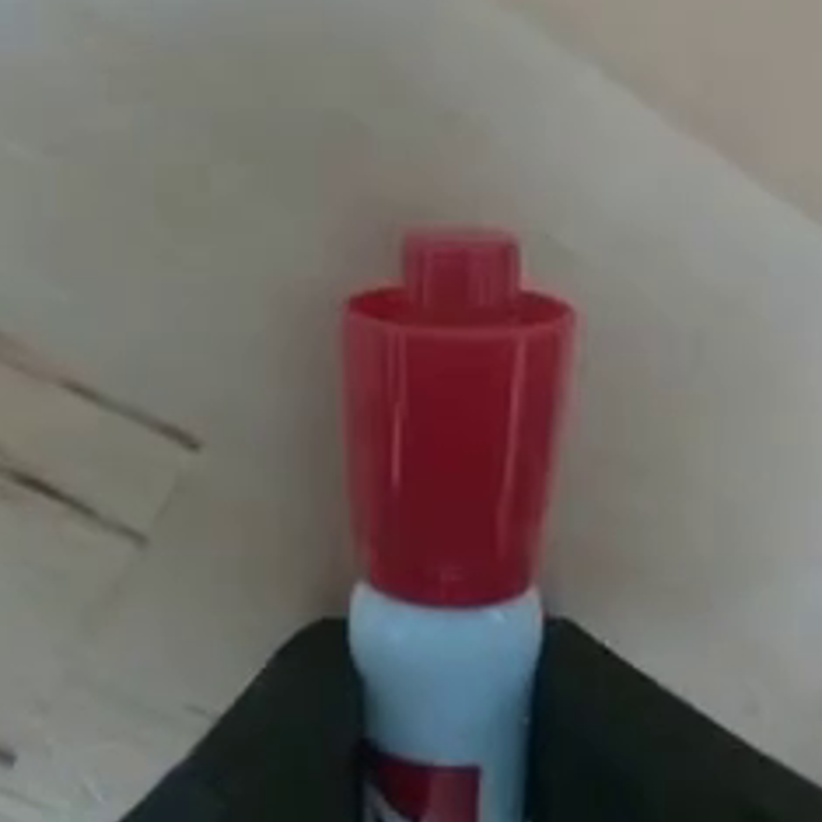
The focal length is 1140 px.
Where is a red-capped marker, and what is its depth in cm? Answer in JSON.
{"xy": [456, 341], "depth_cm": 7.3}
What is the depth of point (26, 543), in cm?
8.7
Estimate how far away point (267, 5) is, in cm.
7.5
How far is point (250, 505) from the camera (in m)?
0.087
